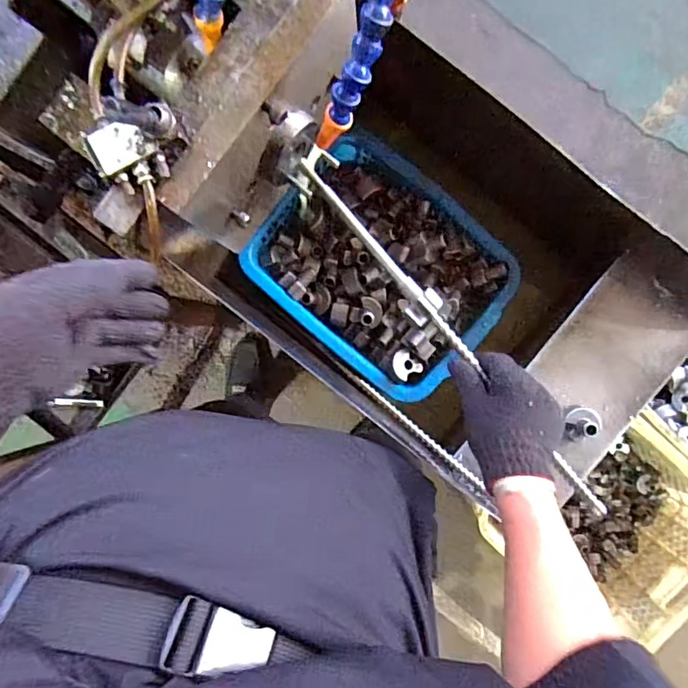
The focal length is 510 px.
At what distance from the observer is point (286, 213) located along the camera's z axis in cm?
72.1

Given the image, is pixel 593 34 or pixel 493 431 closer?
pixel 493 431

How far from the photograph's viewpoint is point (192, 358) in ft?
4.496

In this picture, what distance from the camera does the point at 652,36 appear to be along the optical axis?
48.90 inches

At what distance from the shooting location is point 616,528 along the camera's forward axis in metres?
1.029

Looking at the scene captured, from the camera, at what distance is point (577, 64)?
4.219ft

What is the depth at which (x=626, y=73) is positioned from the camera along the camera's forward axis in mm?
1266

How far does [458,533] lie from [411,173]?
3.194 ft

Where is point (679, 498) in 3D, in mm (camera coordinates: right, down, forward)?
(701, 323, 1010)

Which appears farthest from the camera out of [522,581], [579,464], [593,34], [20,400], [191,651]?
[593,34]

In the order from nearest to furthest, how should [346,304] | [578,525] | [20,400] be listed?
[20,400], [346,304], [578,525]

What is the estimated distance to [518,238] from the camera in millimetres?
765

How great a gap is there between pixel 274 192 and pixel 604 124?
3.465ft

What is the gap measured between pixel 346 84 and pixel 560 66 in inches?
43.94

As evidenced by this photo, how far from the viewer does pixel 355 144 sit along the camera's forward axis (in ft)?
2.363

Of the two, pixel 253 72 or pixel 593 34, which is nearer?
pixel 253 72

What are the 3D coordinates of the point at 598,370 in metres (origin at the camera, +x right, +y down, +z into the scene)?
(0.320, 0.034, 0.624)

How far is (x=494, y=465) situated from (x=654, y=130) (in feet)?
3.910

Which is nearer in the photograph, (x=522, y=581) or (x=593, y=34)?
(x=522, y=581)

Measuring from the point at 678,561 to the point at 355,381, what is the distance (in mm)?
770

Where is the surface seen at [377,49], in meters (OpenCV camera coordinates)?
(0.028, -0.231, 0.425)

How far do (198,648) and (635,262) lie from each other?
621mm

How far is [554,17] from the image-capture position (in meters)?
1.277
